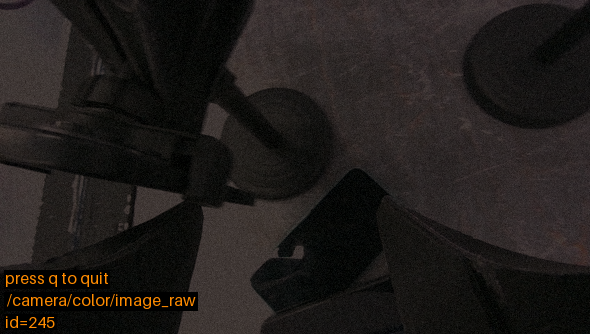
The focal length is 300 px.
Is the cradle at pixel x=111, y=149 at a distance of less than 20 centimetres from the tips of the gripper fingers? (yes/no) Yes
